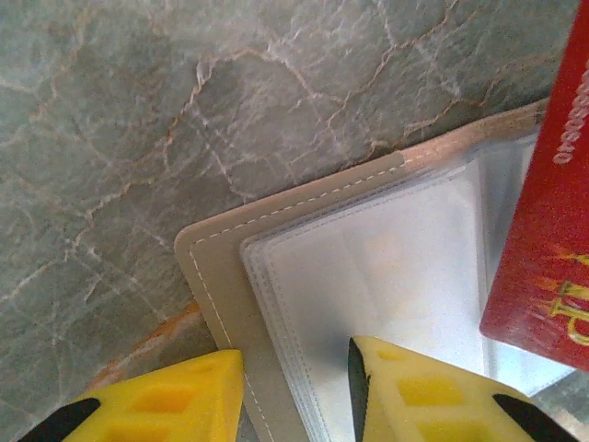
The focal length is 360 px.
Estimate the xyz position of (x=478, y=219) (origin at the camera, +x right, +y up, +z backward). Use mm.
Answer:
(49, 1, -93)

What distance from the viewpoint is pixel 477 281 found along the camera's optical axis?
0.10 meters

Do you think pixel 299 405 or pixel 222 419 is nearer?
pixel 222 419

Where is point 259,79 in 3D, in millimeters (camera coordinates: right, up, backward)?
(-7, 30, -77)

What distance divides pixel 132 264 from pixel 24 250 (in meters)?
0.02

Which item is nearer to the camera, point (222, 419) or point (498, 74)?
point (222, 419)

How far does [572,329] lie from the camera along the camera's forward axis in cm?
8.3

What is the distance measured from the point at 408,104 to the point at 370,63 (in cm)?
1.5

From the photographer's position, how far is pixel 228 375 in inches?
3.03

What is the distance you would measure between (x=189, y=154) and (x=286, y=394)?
0.07m

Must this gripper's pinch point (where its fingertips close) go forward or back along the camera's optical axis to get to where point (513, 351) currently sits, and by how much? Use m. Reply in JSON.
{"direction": "forward", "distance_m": 0.021}

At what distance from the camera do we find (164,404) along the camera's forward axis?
7.3cm

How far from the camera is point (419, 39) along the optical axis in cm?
8.6

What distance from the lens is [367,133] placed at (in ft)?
0.29

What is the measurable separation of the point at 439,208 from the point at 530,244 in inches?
0.83

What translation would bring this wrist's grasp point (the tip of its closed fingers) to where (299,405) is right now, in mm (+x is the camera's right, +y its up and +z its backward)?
(1, -16, -6)

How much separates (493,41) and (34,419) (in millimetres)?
146

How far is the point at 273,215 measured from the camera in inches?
3.37

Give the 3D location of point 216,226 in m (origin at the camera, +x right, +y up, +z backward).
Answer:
(-0.017, -0.001, -0.084)

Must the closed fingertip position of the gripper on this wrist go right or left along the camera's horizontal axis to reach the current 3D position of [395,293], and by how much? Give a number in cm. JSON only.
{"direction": "right", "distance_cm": 2.6}

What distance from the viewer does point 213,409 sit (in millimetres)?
64

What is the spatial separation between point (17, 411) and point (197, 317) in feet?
0.15

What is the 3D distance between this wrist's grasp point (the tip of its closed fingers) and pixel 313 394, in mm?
15

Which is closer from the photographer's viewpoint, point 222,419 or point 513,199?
point 222,419

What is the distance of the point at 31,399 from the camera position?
8.3 centimetres
